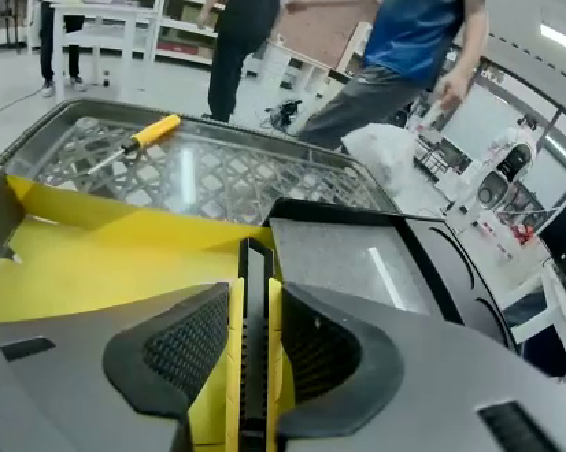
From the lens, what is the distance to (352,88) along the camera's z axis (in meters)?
0.589

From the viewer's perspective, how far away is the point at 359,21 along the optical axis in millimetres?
2859

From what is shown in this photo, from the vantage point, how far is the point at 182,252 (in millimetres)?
163

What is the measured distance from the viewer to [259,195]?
10.74 inches

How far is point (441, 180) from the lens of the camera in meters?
3.043

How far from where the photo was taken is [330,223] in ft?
0.569

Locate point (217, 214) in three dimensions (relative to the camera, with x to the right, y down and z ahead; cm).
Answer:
(-7.4, -1.2, 22.6)

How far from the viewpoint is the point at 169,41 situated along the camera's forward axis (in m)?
1.994

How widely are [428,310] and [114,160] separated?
0.360 metres

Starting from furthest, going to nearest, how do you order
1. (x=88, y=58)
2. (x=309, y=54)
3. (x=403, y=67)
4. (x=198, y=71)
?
(x=309, y=54) > (x=198, y=71) > (x=88, y=58) > (x=403, y=67)

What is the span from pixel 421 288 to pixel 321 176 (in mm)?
249

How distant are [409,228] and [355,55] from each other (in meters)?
4.944

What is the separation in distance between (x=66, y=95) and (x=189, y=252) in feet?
6.945

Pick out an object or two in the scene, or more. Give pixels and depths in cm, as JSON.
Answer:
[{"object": "open yellow box", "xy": [102, 255], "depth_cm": 13.1}]

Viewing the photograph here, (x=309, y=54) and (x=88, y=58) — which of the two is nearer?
(x=88, y=58)

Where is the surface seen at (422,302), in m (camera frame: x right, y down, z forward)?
(0.121, 0.069, 0.167)

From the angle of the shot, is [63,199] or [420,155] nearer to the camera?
[63,199]

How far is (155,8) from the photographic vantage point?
1431mm
